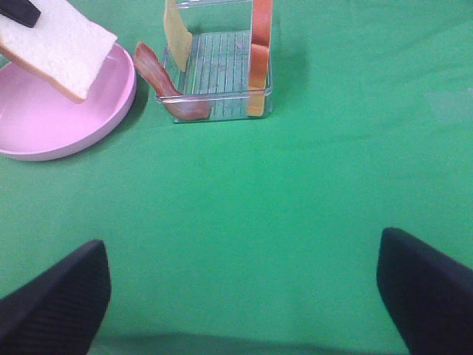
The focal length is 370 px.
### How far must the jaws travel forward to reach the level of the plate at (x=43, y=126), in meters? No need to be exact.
Still 0.35m.

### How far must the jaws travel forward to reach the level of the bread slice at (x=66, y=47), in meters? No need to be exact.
Still 0.31m.

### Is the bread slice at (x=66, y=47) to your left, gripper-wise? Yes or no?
Yes

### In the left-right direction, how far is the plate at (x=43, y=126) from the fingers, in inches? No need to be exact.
It comes to 9in left.

